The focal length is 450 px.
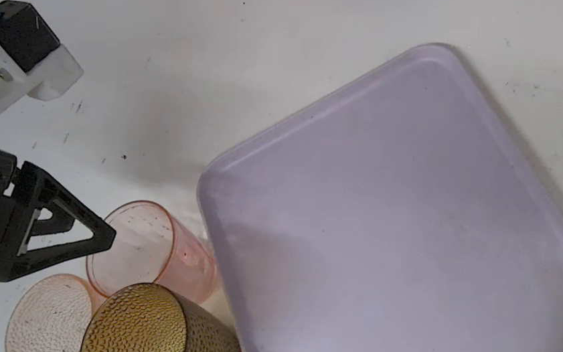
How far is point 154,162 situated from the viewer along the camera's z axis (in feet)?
1.656

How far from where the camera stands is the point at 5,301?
499 mm

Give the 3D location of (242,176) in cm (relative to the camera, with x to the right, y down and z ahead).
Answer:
(-3.2, 0.3, 45.3)

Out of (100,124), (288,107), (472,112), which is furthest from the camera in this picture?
(100,124)

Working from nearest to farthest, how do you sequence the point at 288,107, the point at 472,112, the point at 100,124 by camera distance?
the point at 472,112
the point at 288,107
the point at 100,124

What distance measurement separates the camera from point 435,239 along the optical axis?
350 millimetres

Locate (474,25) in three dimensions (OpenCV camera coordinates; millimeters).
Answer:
(188, -136, 427)

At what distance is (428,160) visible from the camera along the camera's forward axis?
1.257 feet

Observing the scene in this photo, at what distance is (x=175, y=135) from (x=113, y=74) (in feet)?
0.415

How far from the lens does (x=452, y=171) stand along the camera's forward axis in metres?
0.370

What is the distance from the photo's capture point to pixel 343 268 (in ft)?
1.218

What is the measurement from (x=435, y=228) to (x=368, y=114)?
0.127 m

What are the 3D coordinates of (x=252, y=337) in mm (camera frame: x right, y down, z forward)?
(-22, 127, 378)

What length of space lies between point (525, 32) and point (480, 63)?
5.0cm

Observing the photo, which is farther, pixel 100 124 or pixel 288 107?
pixel 100 124

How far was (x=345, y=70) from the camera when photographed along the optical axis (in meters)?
0.463

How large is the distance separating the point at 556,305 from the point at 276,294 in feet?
0.741

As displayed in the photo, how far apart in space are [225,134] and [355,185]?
5.98 inches

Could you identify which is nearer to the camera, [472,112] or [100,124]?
[472,112]

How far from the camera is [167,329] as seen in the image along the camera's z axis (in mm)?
328

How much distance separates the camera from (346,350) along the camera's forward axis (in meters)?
0.341

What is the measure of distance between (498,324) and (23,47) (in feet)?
1.152
